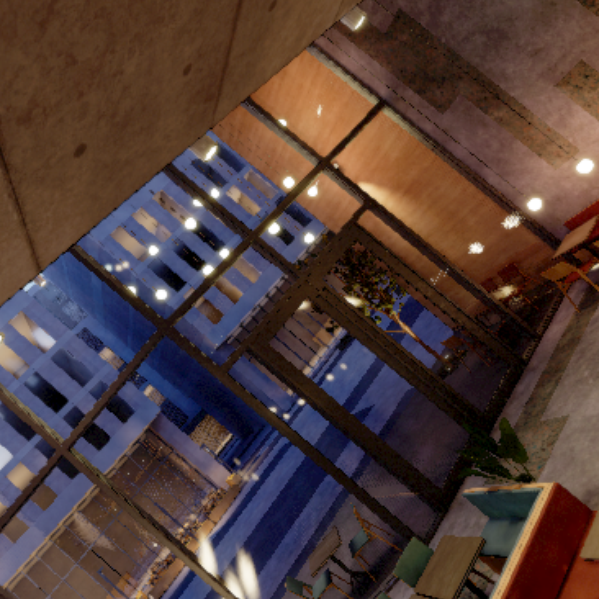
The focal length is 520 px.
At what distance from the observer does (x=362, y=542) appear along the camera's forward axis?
7570mm

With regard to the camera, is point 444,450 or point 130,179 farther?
point 444,450

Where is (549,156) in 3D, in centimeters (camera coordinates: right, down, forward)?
(396, -228, 902)

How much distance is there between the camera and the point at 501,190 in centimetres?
994

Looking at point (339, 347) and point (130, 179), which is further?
point (339, 347)

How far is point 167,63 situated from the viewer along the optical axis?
8.20ft

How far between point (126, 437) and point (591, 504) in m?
27.1

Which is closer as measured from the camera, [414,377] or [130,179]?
[130,179]

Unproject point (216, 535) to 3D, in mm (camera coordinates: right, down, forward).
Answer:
(-3707, 10451, 22327)

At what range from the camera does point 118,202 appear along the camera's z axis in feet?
10.1

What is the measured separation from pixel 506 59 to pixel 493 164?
1823 mm

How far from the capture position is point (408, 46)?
9056 millimetres

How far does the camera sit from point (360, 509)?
9.89 metres

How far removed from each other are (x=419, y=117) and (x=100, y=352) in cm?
5133

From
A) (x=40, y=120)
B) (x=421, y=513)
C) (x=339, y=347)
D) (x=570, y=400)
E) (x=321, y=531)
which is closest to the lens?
(x=40, y=120)

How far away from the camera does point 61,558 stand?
31643 mm

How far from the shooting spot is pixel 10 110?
1.79 meters

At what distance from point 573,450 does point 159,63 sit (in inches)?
233

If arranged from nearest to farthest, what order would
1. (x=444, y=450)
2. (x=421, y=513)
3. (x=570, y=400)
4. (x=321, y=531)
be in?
(x=570, y=400), (x=421, y=513), (x=444, y=450), (x=321, y=531)

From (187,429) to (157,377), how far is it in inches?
255

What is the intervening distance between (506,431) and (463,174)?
6.07 m

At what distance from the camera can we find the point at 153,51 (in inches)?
91.6

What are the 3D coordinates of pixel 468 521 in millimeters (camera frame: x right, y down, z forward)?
(2096, 2812, 6717)
